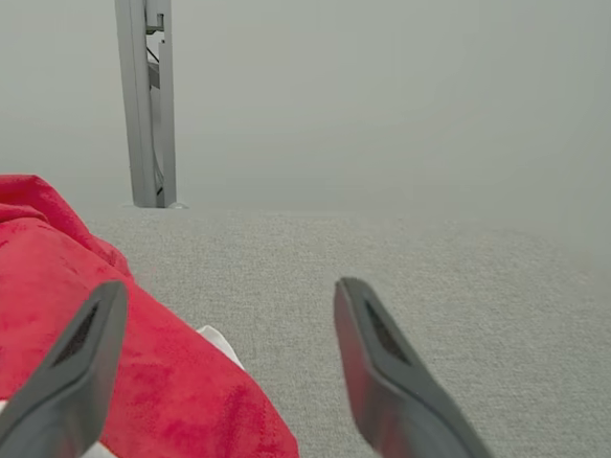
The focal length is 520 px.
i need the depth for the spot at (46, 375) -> 75 millimeters
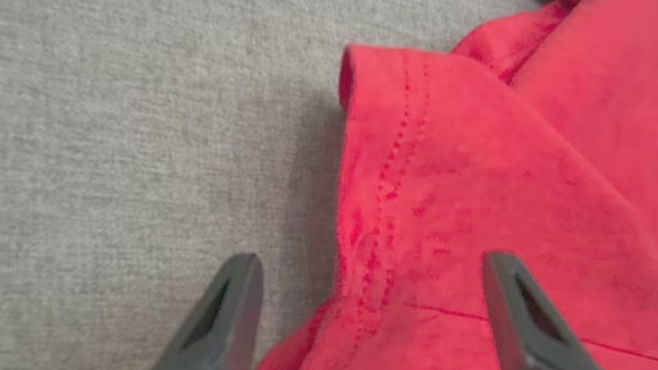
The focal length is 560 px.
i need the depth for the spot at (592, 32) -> 172 millimeters
